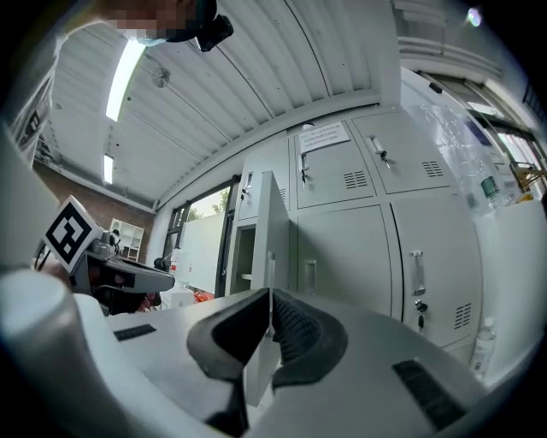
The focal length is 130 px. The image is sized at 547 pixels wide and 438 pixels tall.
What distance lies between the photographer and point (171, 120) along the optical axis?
3.968ft

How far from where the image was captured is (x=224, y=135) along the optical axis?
159.1 centimetres

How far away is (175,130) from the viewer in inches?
54.06

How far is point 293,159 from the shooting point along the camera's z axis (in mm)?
533

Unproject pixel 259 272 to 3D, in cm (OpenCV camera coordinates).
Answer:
(-1.8, 6.6, 16.8)

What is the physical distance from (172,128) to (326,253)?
2.39 metres

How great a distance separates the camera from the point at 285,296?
93 millimetres

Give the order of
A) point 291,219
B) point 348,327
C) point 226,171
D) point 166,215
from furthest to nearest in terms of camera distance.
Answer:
1. point 166,215
2. point 226,171
3. point 291,219
4. point 348,327

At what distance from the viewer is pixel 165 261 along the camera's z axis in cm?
192.2

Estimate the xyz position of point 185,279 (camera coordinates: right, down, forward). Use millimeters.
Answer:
(-999, 642, 1253)

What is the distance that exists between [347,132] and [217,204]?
218.0cm

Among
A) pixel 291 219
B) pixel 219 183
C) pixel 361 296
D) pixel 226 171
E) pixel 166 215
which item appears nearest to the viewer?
pixel 361 296

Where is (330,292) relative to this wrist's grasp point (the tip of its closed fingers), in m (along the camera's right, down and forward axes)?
(0.163, 0.136, 0.202)

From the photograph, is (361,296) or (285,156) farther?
(285,156)

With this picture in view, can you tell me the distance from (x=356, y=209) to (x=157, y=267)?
113.55 inches

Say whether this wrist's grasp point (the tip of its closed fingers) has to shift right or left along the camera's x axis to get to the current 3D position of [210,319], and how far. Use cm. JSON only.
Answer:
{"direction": "left", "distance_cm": 2.7}

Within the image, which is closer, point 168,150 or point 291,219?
point 291,219

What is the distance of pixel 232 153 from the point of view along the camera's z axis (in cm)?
170.3

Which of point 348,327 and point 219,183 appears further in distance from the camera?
point 219,183

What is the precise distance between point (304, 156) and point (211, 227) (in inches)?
76.83

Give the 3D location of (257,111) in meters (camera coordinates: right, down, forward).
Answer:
(-0.188, -1.385, 1.300)

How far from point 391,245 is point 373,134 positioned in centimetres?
43.2

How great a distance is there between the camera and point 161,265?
1806mm

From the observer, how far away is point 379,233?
29.1 cm

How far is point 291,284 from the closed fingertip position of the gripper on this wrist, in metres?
0.30

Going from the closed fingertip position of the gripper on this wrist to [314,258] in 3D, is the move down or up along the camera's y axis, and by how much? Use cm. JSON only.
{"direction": "down", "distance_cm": 5.1}

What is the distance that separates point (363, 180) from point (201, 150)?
7.634ft
